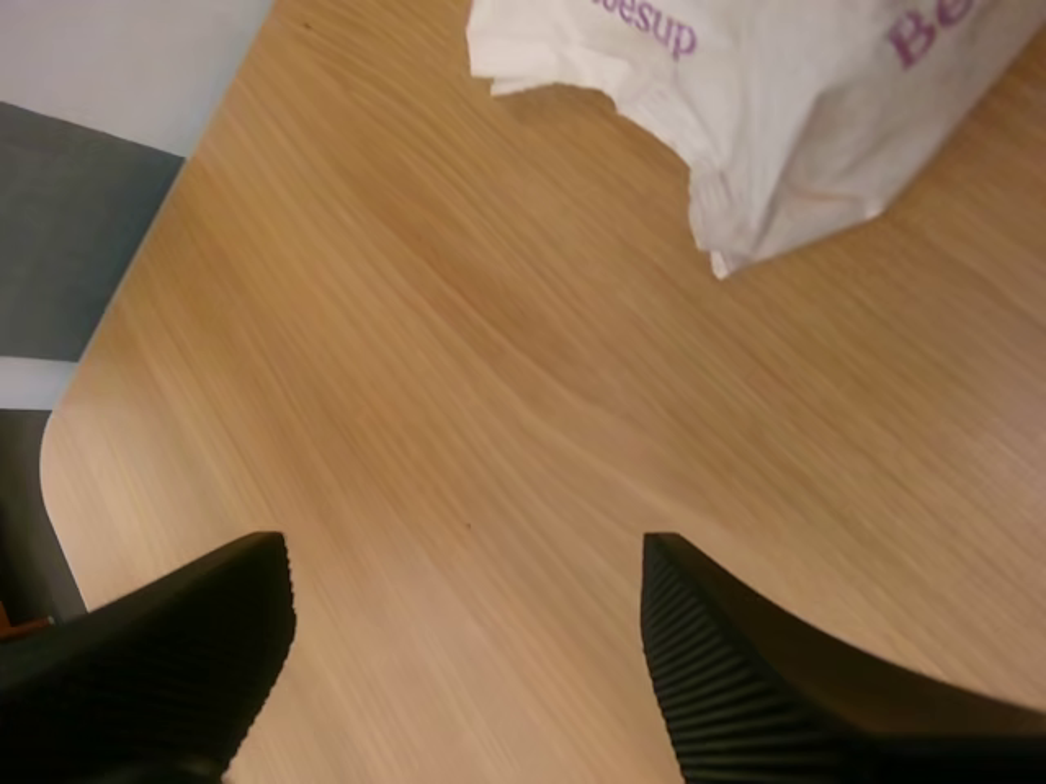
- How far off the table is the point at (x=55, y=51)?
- 2.6 inches
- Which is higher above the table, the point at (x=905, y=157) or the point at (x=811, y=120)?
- the point at (x=811, y=120)
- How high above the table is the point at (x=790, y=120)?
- 2.5 inches
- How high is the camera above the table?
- 7.6 inches
